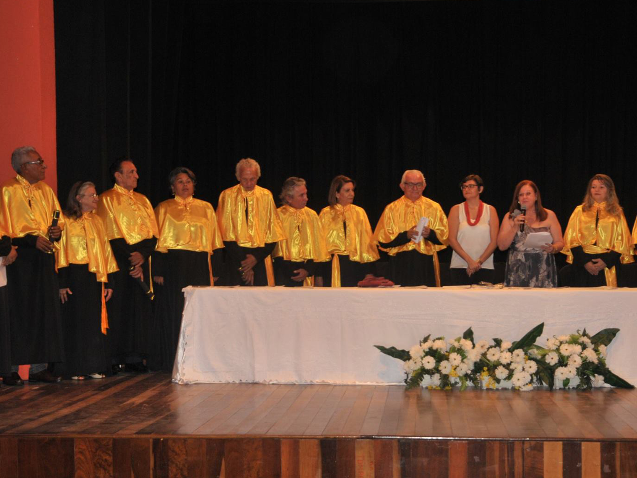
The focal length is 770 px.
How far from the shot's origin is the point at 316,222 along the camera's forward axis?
664cm

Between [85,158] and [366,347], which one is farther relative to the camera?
[85,158]

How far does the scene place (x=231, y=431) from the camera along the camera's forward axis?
3.56 m

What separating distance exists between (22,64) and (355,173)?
3840 mm

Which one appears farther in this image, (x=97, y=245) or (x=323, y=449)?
(x=97, y=245)

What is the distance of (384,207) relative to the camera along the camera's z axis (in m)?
8.64

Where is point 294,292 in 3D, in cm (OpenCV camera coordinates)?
(-16, 35, 517)

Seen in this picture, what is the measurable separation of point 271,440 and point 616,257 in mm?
3872

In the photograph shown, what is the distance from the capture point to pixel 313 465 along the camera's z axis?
131 inches

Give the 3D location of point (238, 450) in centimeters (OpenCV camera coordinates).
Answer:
(-35, 92, 339)

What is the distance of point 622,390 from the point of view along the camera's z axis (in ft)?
15.5

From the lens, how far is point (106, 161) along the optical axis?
688 cm

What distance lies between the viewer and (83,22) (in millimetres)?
6695

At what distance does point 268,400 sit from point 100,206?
98.3 inches

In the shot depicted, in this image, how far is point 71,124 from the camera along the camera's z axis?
654 centimetres

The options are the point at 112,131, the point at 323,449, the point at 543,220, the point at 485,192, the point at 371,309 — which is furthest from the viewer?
the point at 485,192

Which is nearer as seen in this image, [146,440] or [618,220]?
[146,440]

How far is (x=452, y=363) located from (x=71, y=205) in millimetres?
3112

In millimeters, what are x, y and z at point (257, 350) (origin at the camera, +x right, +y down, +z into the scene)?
(-403, 739, 5180)

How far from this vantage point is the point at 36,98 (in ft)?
20.4

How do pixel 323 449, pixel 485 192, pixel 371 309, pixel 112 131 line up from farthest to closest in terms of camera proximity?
pixel 485 192, pixel 112 131, pixel 371 309, pixel 323 449

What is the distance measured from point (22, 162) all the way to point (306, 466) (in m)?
3.44

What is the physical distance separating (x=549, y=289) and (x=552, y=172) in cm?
376
